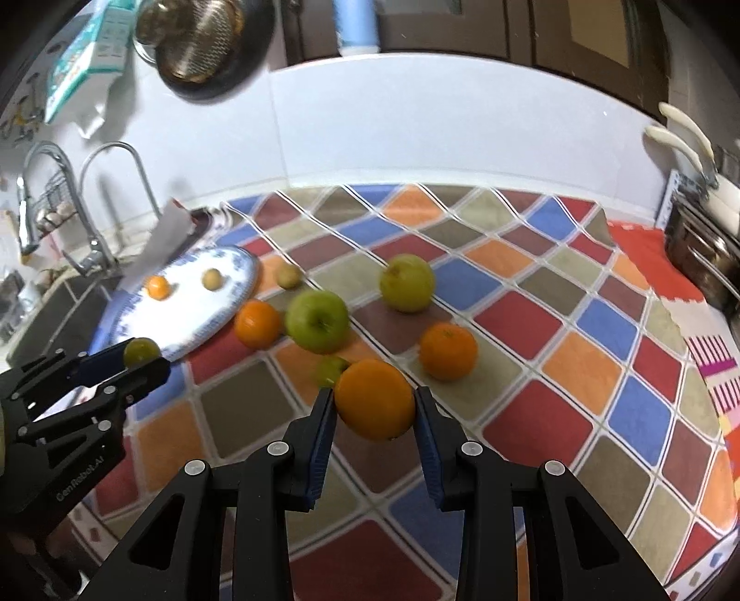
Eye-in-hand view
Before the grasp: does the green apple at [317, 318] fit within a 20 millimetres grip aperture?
No
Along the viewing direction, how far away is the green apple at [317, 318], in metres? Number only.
0.203
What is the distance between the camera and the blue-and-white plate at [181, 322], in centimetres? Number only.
26.4
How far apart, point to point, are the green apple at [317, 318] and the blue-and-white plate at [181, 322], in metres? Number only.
0.184
